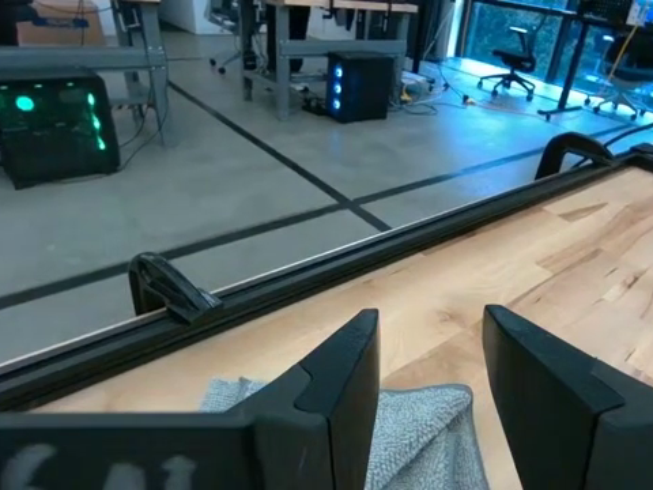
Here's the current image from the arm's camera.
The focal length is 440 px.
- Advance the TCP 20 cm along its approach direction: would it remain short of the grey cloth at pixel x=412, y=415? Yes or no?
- No.
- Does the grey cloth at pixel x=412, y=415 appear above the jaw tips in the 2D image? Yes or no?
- No.
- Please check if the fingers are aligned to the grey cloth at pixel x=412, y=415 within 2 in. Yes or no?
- No.
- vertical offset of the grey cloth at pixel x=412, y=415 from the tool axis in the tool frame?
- Down: 10.9 cm.
